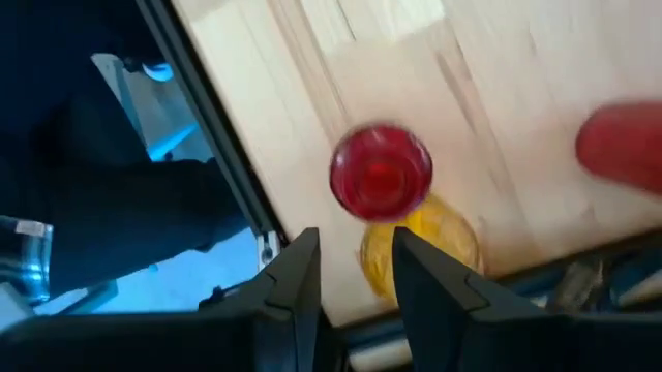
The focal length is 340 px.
Question: How far from the camera would you say pixel x=323, y=220 is?
Answer: 29.5 centimeters

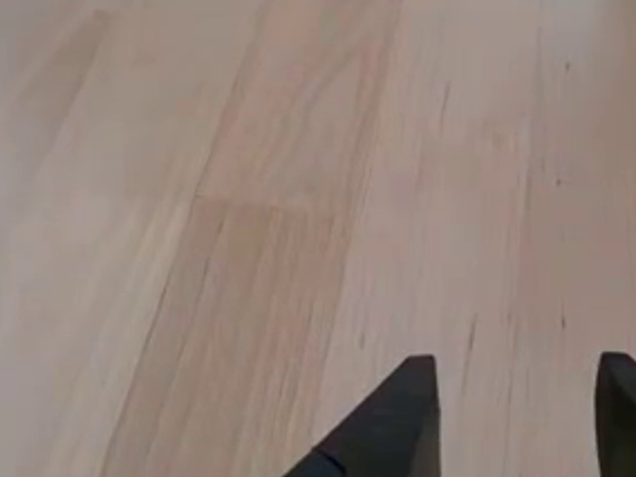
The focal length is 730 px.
Question: How far from the camera would you say pixel x=99, y=39 is?
Answer: 25.5 centimeters

